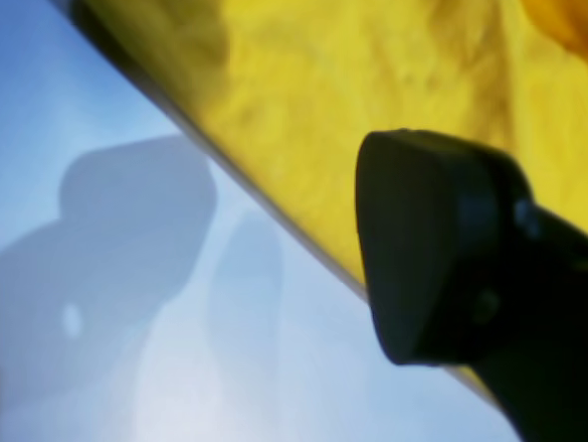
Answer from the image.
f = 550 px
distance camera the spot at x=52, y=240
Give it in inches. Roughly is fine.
That's 5 inches.
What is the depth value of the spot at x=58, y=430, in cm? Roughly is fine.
Somewhere near 12 centimetres.
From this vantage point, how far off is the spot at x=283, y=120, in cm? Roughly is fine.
It's roughly 16 centimetres from the lens.
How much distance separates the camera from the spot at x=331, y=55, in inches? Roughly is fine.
Maybe 7 inches.
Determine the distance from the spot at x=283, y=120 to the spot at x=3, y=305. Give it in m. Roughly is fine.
Approximately 0.09 metres.
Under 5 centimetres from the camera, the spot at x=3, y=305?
no
